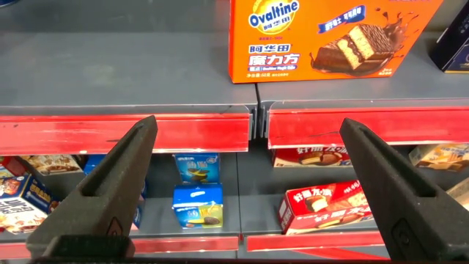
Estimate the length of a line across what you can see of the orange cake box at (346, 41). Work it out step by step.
Physical size: about 17.5 cm
Endpoints: (229, 41), (415, 41)
Size in the image = 415 - 229 = 186 px
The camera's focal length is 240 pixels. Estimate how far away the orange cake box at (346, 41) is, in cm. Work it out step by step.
Distance = focal length * physical size / size in the image = 240 * 17.5 / 186 = 22.6 cm
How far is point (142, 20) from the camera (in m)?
0.328
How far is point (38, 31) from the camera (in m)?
0.308
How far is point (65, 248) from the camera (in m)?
0.058
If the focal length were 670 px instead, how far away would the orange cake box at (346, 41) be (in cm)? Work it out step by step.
Distance = focal length * physical size / size in the image = 670 * 17.5 / 186 = 63.0 cm
